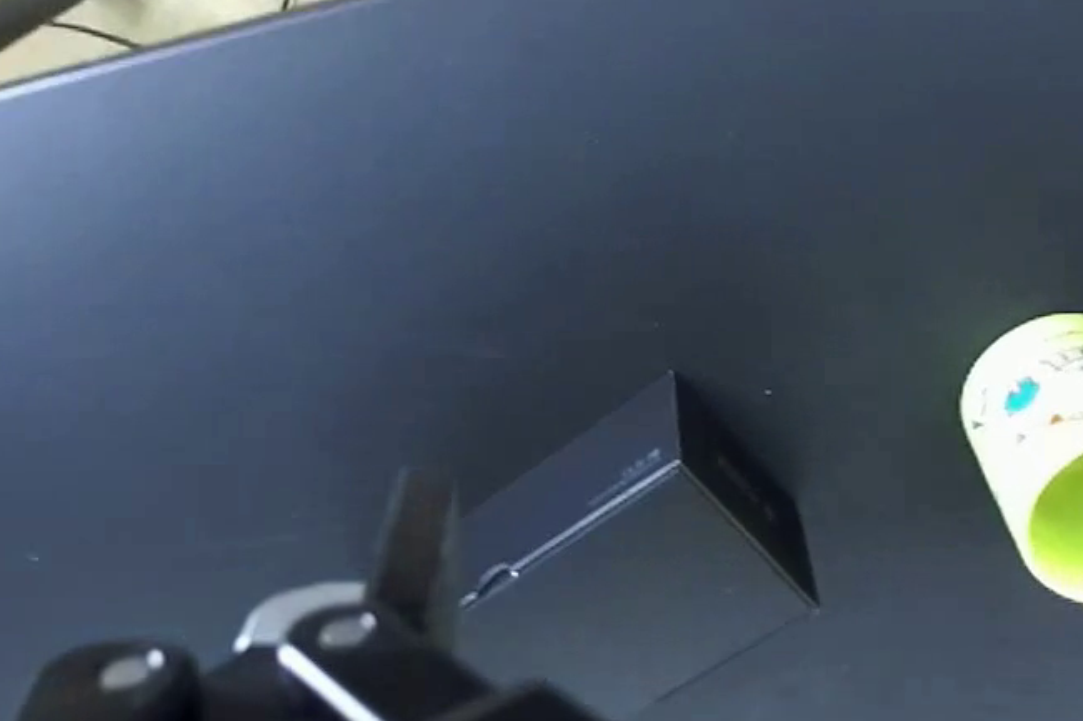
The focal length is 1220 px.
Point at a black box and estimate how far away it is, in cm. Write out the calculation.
Position in the image: (635, 556)
Opposite edges: (545, 462), (697, 677)
Size in the image = sqrt((697 - 545)^2 + (677 - 462)^2) = 263 px
Actual size: about 11.9 cm
Depth = focal length * actual size / size in the image = 1220 * 11.9 / 263 = 55.2 cm
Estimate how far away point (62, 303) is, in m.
0.554
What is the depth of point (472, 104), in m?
0.506
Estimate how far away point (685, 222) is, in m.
0.528
